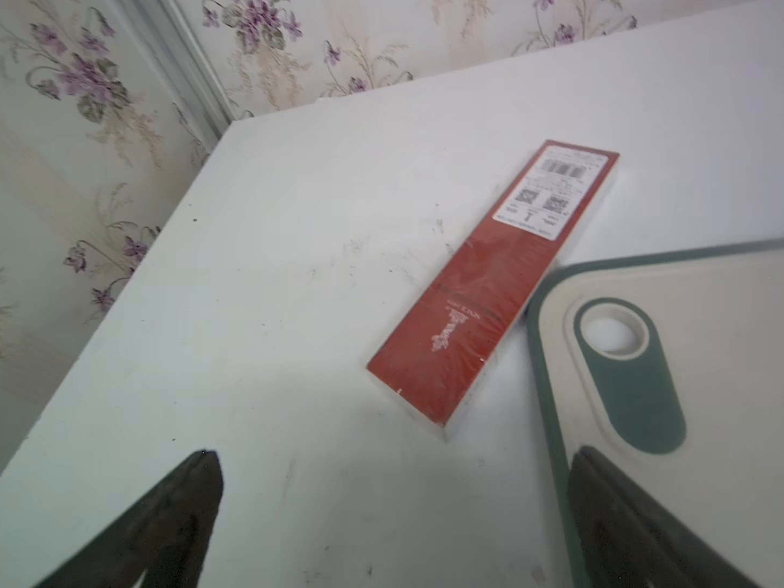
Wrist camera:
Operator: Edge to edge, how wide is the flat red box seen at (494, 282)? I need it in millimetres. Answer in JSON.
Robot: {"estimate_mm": 51}
